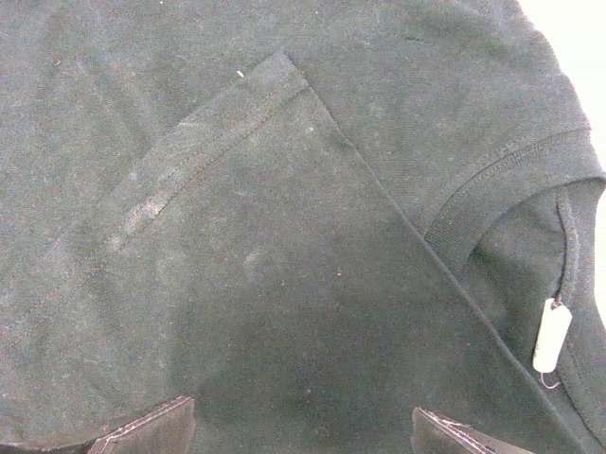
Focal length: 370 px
Question: How far into the scene is the surface at (102,164), counting from the camera?
Answer: 14.8 cm

Question: Depth estimate for the surface at (484,210), please.
Answer: 14.8 cm

Question: How far off is the surface at (51,302) from whoever took this picture?
Answer: 14.9 cm

Question: The surface at (50,298) is how far from the camera?
Answer: 14.9 cm

Question: Tell me the distance between the camera and the surface at (268,408).
Answer: 15.5 cm

Question: I'm wondering how far the surface at (268,408) is from the surface at (50,298).
Answer: 10.0 cm

Question: distance camera the surface at (103,410)
Answer: 15.4 cm

Question: Checking: how far is the surface at (102,164) from the surface at (310,95)?
Answer: 8.8 cm

